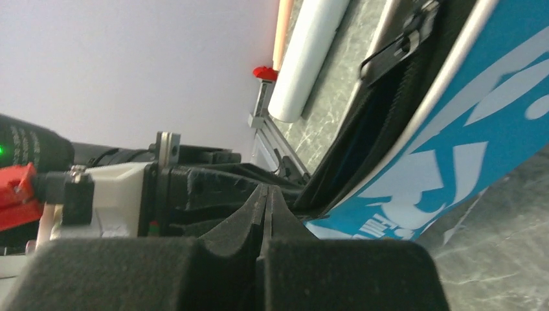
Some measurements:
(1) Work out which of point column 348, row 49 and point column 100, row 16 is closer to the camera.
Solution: Point column 348, row 49.
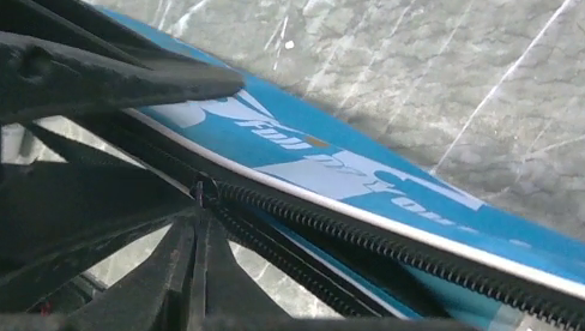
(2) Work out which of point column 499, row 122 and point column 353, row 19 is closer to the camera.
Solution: Point column 499, row 122.
